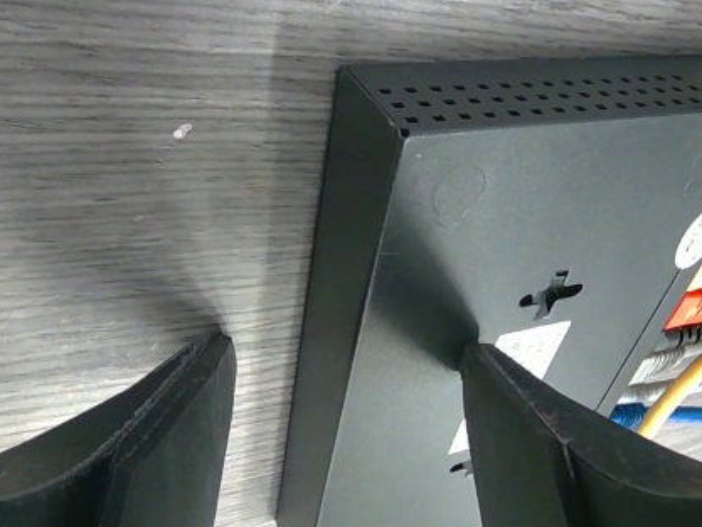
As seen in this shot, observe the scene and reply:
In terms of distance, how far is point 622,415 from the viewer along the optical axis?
22.2cm

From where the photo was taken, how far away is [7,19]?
92mm

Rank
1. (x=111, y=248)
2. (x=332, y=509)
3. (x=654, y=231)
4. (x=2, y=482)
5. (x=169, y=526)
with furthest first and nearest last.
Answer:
(x=332, y=509) > (x=654, y=231) > (x=111, y=248) > (x=169, y=526) > (x=2, y=482)

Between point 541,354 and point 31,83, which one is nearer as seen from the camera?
point 31,83

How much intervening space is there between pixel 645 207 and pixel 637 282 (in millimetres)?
26

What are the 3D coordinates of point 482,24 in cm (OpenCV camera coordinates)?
(2.5, -4.5, 12.4)

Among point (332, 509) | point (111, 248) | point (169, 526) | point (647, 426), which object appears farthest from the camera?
point (647, 426)

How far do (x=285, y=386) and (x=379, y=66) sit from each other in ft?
0.286

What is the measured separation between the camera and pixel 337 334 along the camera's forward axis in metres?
0.138

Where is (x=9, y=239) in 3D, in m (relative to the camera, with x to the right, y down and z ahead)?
(-0.058, -0.004, 0.113)

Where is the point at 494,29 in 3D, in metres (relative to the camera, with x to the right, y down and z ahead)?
(0.027, -0.045, 0.126)

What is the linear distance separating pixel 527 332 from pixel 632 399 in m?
0.089

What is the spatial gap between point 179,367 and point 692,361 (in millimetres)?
170

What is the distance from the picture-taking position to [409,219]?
0.115m

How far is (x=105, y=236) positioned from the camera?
0.120 meters

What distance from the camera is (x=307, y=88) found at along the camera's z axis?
0.118 metres

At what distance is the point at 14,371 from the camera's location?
13.2cm

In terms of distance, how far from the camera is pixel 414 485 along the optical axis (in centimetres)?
18.1

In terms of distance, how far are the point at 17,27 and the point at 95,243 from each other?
4.0 cm

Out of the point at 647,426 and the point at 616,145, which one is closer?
the point at 616,145

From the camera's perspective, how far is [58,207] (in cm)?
11.3

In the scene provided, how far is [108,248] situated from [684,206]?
12.2 centimetres

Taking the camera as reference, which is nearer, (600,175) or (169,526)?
(169,526)
